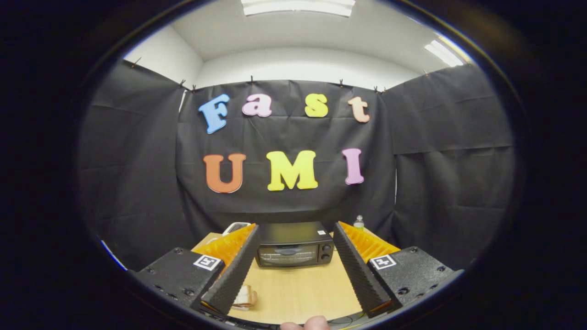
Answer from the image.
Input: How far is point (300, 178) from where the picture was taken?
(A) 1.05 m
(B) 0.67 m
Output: A
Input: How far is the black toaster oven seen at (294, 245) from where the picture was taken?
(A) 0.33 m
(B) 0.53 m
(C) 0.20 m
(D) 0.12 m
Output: B
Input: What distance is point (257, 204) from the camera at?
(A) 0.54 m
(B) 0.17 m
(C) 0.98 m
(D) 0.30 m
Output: C
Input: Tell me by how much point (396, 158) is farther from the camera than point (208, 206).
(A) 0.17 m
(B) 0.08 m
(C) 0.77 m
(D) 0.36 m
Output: A
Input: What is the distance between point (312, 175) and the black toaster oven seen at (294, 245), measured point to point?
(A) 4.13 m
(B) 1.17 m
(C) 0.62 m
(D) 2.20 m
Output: C
